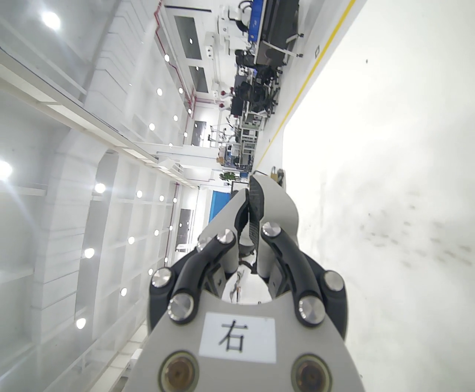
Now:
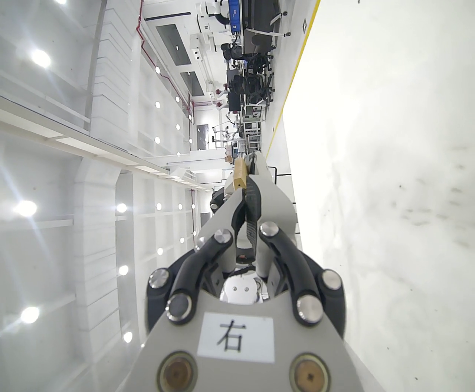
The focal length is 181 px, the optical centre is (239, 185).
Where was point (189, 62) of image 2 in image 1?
[200, 58]
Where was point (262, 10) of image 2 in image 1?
[281, 27]
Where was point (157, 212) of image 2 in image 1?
[137, 199]
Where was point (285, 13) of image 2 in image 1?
[302, 35]
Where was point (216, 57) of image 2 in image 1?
[228, 59]
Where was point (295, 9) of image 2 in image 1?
[311, 34]
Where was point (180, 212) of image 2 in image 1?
[160, 204]
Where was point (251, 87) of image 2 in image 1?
[256, 96]
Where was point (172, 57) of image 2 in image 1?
[183, 48]
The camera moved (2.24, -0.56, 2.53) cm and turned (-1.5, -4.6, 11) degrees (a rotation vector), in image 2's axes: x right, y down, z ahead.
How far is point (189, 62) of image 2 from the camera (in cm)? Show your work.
Same point in image 1: (200, 58)
Lens distortion: small
Without the rotation = (200, 58) rotated by (1.5, 4.6, -11) degrees = (191, 62)
Parallax in x = 191 - 189 = 2 px, too small to triangulate
Depth ≈ 501.4 cm
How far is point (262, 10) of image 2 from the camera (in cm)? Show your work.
Same point in image 1: (281, 27)
Lens distortion: too large to triangulate
Depth ≈ 238.2 cm
